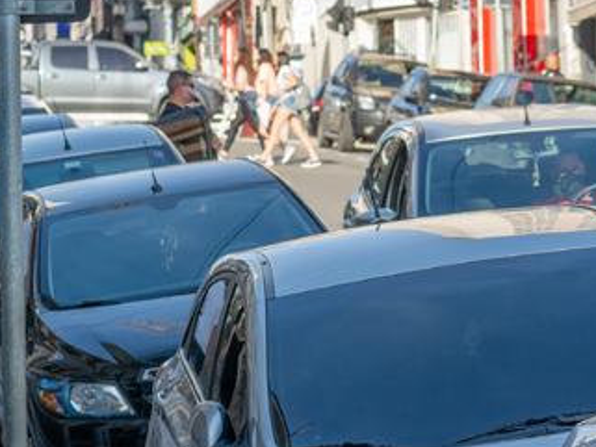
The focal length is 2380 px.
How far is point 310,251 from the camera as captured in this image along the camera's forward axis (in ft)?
25.5

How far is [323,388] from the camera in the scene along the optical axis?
6.94m

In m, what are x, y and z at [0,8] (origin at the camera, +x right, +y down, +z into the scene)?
(-0.80, -0.58, 6.37)

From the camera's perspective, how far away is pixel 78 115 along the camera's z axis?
45160 mm

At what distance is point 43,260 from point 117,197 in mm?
635

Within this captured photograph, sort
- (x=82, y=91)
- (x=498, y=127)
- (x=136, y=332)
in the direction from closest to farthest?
(x=136, y=332)
(x=498, y=127)
(x=82, y=91)

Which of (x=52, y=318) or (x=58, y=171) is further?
(x=58, y=171)

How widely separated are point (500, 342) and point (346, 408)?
554mm

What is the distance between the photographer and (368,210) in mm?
14245

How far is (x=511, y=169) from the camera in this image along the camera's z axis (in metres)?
13.7

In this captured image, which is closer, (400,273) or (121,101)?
(400,273)

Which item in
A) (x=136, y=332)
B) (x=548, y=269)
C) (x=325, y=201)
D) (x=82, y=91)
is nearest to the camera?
(x=548, y=269)

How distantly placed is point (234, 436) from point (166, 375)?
164 centimetres

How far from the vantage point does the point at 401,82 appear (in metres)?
40.1

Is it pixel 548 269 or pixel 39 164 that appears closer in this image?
pixel 548 269

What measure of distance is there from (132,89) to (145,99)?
313mm

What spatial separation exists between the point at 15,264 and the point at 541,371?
5.40 ft

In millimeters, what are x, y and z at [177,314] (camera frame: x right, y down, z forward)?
(-548, 413, 10803)

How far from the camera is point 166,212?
39.3 feet

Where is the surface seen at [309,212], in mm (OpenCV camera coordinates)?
(56, -56, 11940)

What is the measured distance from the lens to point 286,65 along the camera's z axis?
35.1 meters

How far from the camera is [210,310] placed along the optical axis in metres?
8.12

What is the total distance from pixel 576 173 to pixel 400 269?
640 centimetres
